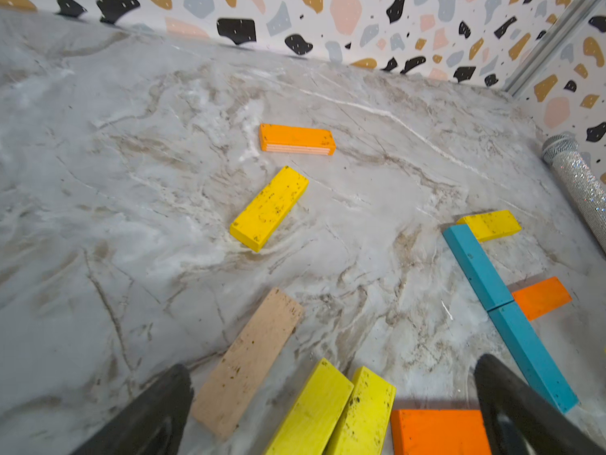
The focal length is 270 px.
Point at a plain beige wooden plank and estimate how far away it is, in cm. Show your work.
Position in the image: (226, 395)
Edges: (227, 350), (267, 374)
Apparent size = sqrt((267 - 227)^2 + (374 - 350)^2) = 47 px
Real size ≈ 3.0 cm
Distance from the camera = focal length * real size / apparent size = 270 * 3.0 / 47 = 17.2 cm
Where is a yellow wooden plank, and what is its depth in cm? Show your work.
Position in the image: (301, 437)
Edges: (293, 405), (333, 429)
Apparent size = sqrt((333 - 293)^2 + (429 - 405)^2) = 47 px
Real size ≈ 2.9 cm
Distance from the camera = focal length * real size / apparent size = 270 * 2.9 / 47 = 16.7 cm
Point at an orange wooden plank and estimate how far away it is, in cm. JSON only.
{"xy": [544, 296], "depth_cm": 29.8}
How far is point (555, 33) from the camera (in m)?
0.58
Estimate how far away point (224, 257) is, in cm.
22.5
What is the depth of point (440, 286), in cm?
27.9
